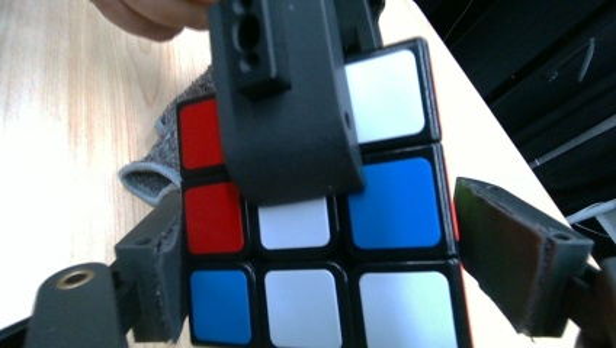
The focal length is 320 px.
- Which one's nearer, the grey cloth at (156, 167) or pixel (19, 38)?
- the grey cloth at (156, 167)
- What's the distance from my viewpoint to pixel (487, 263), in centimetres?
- roughly 7.7cm
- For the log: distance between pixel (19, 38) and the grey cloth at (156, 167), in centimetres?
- roughly 12.1cm
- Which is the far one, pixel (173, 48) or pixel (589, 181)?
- pixel (589, 181)
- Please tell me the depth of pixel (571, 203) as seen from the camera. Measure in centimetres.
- roughly 148.2cm
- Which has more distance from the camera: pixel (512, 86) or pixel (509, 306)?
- pixel (512, 86)
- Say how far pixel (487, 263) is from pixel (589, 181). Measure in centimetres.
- roughly 180.5cm
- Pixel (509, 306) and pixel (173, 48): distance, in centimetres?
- roughly 25.3cm
